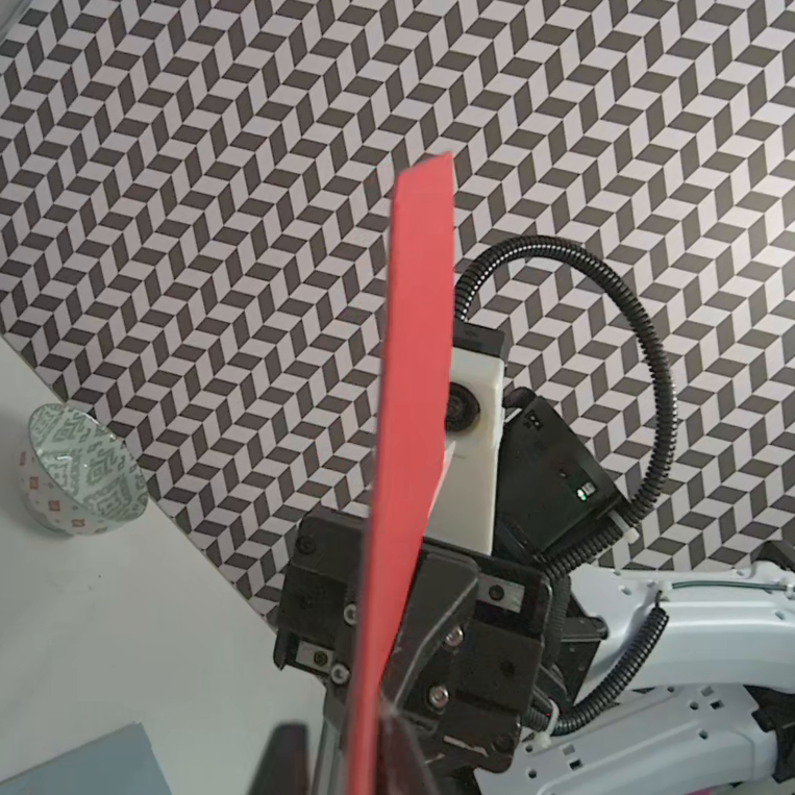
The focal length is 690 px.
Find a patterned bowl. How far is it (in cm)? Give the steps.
Pixel: (80, 464)
Opposite edges: (27, 428), (122, 523)
Apparent span = sqrt((122 - 27)^2 + (523 - 428)^2) = 134 px
True span: about 10.8 cm
Depth = focal length * true span / apparent span = 690 * 10.8 / 134 = 55.6 cm
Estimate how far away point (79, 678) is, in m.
0.50
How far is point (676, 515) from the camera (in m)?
0.75
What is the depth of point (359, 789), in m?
0.08
